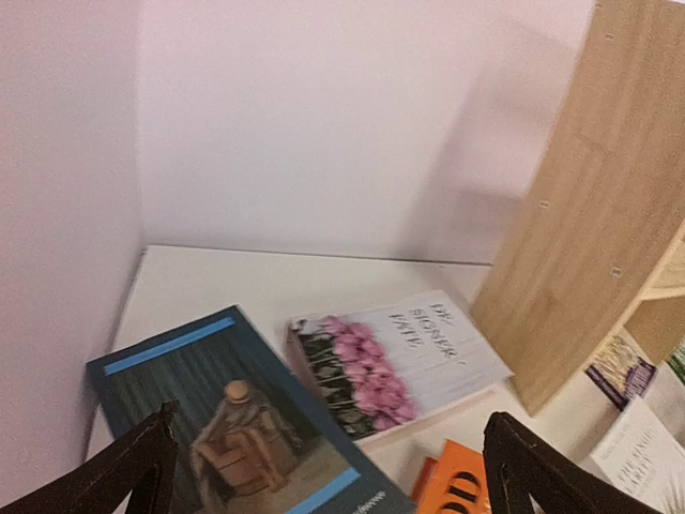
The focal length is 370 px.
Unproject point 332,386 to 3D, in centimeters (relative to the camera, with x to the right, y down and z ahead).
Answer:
(0.0, 12.7, 32.8)

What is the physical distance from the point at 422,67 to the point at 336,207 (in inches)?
9.44

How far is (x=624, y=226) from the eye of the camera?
0.902 ft

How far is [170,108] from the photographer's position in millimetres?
413

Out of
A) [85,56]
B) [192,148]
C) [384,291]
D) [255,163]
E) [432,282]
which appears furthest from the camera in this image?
[432,282]

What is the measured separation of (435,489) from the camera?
254mm

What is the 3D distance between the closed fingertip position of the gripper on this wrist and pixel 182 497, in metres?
0.21

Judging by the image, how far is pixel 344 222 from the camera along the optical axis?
0.57 m

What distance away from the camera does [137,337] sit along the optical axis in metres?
0.37

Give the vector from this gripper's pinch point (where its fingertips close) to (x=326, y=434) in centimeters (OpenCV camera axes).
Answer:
(-0.5, 10.3, 19.0)

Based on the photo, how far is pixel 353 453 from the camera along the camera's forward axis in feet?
0.89

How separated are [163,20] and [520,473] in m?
0.49

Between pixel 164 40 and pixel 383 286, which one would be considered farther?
pixel 383 286

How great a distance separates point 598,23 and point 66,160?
544 millimetres

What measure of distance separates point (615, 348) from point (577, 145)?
37.7 cm

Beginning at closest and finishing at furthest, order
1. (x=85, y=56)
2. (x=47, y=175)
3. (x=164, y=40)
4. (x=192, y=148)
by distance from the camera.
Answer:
1. (x=47, y=175)
2. (x=85, y=56)
3. (x=164, y=40)
4. (x=192, y=148)

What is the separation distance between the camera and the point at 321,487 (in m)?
0.24

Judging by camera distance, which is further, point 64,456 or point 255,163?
point 255,163

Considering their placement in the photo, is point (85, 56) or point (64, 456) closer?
point (64, 456)

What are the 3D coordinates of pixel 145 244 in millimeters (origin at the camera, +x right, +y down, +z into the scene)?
(-289, -9, 513)

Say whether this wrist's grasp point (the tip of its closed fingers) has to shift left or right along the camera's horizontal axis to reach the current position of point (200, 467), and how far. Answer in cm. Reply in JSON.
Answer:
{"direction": "left", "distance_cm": 10.3}

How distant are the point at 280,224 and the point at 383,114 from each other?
22.1 cm

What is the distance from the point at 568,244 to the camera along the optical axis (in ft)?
1.14

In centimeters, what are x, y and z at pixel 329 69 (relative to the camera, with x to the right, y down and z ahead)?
(-0.5, -23.1, 42.6)

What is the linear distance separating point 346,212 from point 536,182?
0.28m

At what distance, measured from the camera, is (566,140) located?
13.62 inches

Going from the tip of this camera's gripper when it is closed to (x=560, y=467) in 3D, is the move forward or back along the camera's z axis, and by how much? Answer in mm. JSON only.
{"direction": "back", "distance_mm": 33}
